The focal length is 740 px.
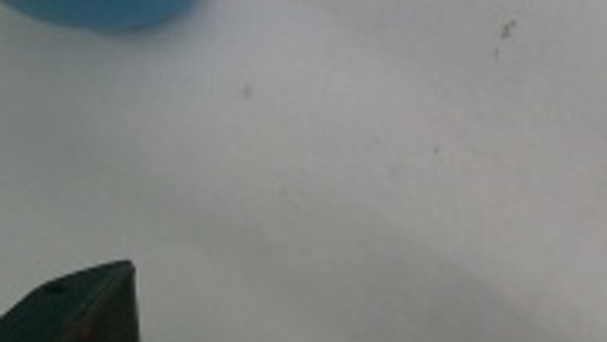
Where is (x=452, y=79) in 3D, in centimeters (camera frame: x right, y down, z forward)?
(3.2, -1.9, 15.8)

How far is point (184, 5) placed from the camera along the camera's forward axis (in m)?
0.165

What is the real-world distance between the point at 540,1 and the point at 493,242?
5.2 cm

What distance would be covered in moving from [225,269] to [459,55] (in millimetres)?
68

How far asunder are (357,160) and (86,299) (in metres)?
0.083

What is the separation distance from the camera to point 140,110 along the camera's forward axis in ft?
0.549

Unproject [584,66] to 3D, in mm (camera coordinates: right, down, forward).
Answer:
(59, -22, 154)

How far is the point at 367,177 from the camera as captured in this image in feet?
0.521

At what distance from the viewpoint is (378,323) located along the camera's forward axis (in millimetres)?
156

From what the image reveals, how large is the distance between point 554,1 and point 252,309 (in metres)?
0.092

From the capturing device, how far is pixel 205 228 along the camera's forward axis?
163 mm

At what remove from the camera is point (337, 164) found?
16.0cm

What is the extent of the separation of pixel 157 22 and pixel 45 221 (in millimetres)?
51

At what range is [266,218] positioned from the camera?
16.1 centimetres

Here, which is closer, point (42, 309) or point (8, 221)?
point (42, 309)

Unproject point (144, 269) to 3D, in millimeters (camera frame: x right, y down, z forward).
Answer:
(-35, 22, 165)

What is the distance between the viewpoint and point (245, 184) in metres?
0.163

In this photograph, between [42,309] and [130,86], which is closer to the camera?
[42,309]

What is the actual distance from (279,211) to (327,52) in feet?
0.117

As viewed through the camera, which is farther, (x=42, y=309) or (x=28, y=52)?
(x=28, y=52)

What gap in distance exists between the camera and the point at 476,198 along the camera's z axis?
6.10 inches
